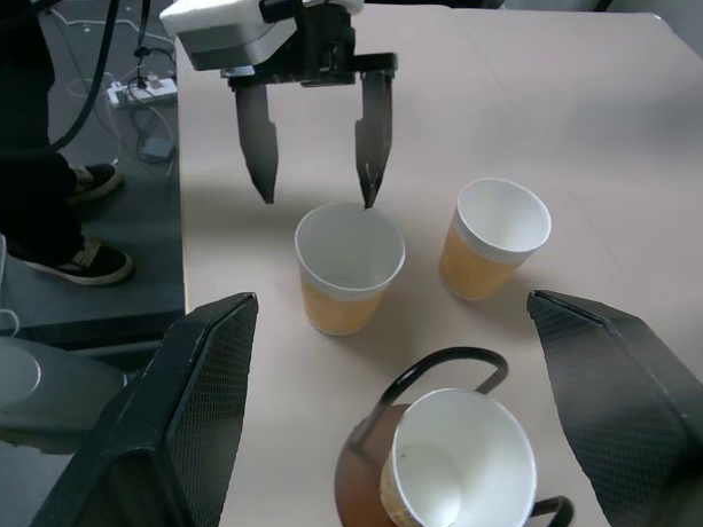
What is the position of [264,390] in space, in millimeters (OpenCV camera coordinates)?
(-61, 89, 318)

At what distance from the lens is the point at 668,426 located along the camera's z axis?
0.061 metres

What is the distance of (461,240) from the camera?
1.105 feet

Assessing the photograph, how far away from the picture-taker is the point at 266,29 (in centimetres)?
18.6

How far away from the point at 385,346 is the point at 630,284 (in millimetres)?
246

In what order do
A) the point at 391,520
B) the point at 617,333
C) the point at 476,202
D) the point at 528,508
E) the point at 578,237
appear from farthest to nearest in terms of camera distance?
the point at 578,237 → the point at 476,202 → the point at 391,520 → the point at 528,508 → the point at 617,333

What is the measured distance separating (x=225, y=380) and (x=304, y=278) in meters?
0.220

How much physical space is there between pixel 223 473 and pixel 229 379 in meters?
0.016

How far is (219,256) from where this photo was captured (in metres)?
0.374

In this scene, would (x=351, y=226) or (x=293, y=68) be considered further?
(x=351, y=226)

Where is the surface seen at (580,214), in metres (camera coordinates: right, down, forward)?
(0.233, -0.049, 0.458)

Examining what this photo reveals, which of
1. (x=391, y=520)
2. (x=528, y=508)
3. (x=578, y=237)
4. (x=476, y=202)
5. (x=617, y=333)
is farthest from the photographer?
(x=578, y=237)

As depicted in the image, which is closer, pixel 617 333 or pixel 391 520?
pixel 617 333

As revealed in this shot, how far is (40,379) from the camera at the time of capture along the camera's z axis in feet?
1.275

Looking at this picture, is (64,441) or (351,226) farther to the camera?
(64,441)

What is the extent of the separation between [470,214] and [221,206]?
21.5cm

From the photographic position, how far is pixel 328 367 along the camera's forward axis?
1.097 feet

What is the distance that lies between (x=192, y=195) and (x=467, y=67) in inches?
15.53

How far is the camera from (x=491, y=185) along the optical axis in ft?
1.176

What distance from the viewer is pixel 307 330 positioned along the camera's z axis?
0.348 meters

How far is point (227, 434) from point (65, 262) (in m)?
1.176

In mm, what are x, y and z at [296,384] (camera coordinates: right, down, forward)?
(-39, 87, 324)

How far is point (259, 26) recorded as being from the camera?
182 mm
